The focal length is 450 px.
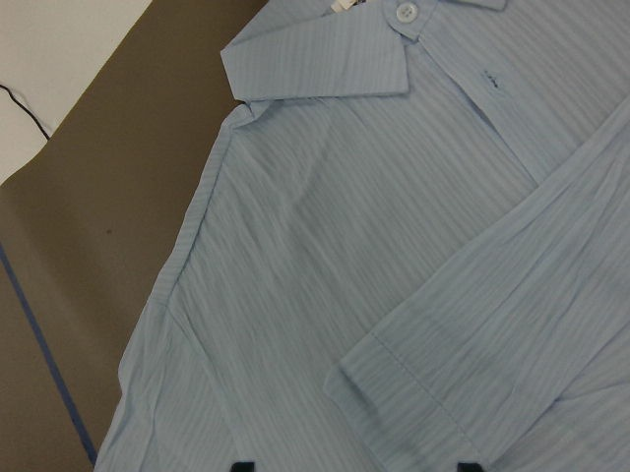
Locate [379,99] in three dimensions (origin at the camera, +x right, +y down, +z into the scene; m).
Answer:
(0.038, -0.082, 0.275)

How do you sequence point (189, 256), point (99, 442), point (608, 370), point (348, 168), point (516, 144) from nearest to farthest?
point (608, 370)
point (516, 144)
point (348, 168)
point (189, 256)
point (99, 442)

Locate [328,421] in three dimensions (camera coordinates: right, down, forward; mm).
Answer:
(7, 113, 276)

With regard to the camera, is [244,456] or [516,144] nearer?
[516,144]

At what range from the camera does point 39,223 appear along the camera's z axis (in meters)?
0.406

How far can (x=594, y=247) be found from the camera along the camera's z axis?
220mm

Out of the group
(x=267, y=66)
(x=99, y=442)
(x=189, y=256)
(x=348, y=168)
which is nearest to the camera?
(x=348, y=168)

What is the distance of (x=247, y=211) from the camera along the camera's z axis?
31.1 centimetres

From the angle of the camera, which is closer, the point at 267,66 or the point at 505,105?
the point at 505,105

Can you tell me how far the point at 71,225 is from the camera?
15.26 inches

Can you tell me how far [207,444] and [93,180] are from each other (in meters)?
0.230

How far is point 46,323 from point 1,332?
6.7 cm

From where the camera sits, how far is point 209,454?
312mm

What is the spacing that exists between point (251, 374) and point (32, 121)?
1.628 feet

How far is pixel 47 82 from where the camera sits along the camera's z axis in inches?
22.89

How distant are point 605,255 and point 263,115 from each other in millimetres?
219

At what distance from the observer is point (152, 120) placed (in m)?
0.355

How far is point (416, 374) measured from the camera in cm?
25.4

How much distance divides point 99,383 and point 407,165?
29.2 centimetres

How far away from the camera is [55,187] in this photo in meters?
0.399

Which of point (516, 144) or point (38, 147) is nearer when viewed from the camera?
point (516, 144)

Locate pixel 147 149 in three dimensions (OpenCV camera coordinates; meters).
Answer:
(-0.132, -0.066, 0.355)

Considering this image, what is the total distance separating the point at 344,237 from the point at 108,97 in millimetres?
242
